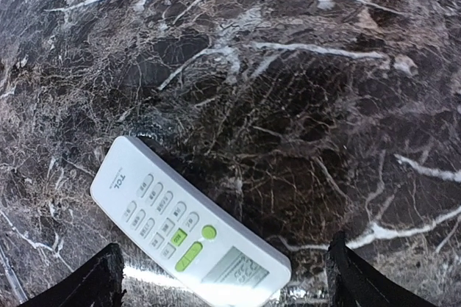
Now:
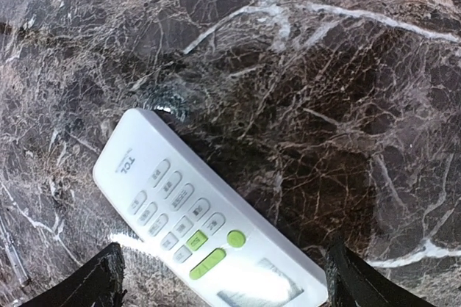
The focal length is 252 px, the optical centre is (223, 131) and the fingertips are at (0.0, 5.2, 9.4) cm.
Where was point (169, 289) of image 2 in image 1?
[160, 288]
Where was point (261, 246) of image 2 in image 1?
[229, 236]
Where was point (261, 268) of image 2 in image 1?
[232, 255]
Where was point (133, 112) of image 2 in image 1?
[121, 139]
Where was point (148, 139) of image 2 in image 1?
[135, 159]
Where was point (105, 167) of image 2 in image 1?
[101, 185]
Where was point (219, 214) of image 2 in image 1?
[194, 214]
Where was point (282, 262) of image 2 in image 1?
[248, 249]
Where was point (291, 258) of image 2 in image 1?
[256, 246]
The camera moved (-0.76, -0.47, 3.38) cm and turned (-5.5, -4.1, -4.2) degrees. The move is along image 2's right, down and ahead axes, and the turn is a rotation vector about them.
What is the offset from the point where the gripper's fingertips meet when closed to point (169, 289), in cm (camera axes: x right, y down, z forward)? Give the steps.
Same point in image 1: (160, 288)
Lens distortion: significant, but it mostly cancels in the depth
With the camera's turn undone = (160, 288) rotated by (5.5, 4.1, 4.2) degrees = (172, 250)
Disparity in y = 250 - 289 = -39 px
Pixels from centre = 250 - 131 = 119 px
Depth = (focal length * move down - pixels from centre * move ahead) / disparity = (252 * (-0.47) - 119 * 3.38) / (-39) = (-118.44 - 402.22) / (-39) = -520.66 / (-39) = 13.4 cm
Right of the camera ≈ -3.3 cm
Down from the camera ≈ 9.9 cm
Offset = (right, down, depth) - fingertips = (-3.3, 9.9, 13.4) - (0.0, 5.2, 9.4) = (-3.3, 4.7, 4.0) cm
Would closing now pinch that exact spot? no
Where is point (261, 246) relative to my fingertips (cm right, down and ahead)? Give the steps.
Same point in image 1: (229, 236)
Lens distortion: significant, but it mostly cancels in the depth
With the camera's turn undone = (229, 236) rotated by (5.5, 4.1, 4.2) degrees = (240, 210)
Disparity in y = 210 - 246 = -36 px
Pixels from centre = 210 - 131 = 79 px
Depth = (focal length * move down - pixels from centre * move ahead) / disparity = (252 * (-0.47) - 79 * 3.38) / (-36) = (-118.44 - 267.02) / (-36) = -385.46 / (-36) = 10.7 cm
Right of the camera ≈ 1.8 cm
Down from the camera ≈ 5.3 cm
Offset = (right, down, depth) - fingertips = (1.8, 5.3, 10.7) - (0.0, 5.2, 9.4) = (1.8, 0.1, 1.3) cm
Would closing now pinch that exact spot? maybe
